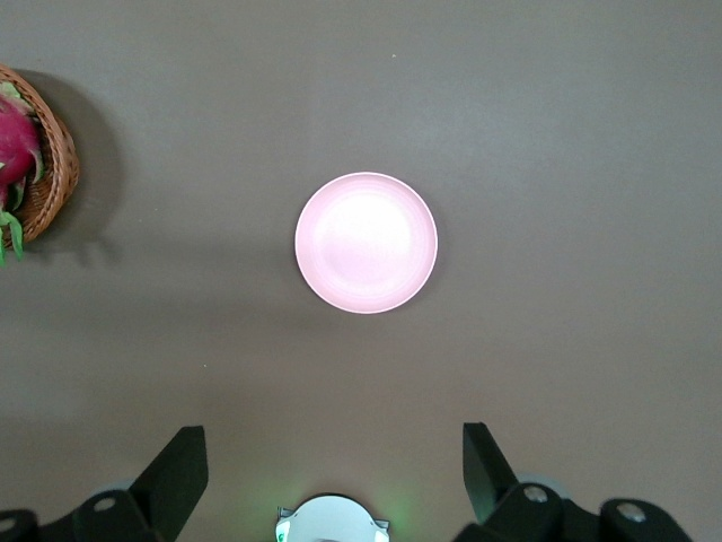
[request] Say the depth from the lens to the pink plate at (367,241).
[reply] 61.4 cm
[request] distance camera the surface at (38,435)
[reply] 70.2 cm
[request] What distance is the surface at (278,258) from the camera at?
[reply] 63.1 cm
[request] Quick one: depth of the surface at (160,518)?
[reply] 11.7 cm
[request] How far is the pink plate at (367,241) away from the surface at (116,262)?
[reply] 37.2 cm
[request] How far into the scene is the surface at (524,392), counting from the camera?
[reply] 65.9 cm
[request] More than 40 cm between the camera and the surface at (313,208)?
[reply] yep
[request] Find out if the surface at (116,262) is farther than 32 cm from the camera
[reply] yep
